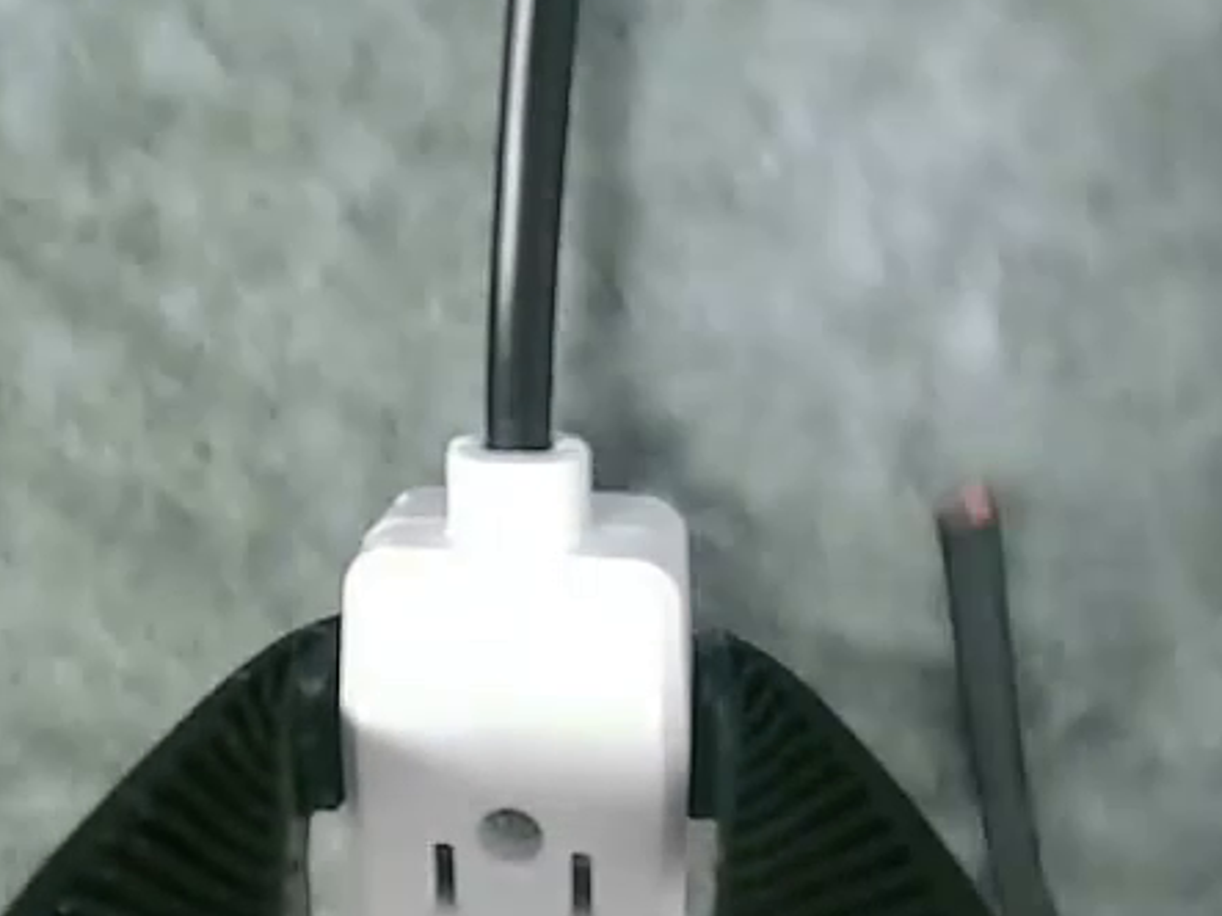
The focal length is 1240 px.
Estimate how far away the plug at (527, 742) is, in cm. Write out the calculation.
Real span ≈ 3.0 cm
Edge pixels: (345, 738), (686, 747)
Span in the image = √((686 - 345)² + (747 - 738)²) = 341 px
Distance from the camera = focal length · real span / span in the image = 1240 · 3.0 / 341 = 10.9 cm
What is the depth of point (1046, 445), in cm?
11.5
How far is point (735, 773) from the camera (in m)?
0.103
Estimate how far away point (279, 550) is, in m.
0.127
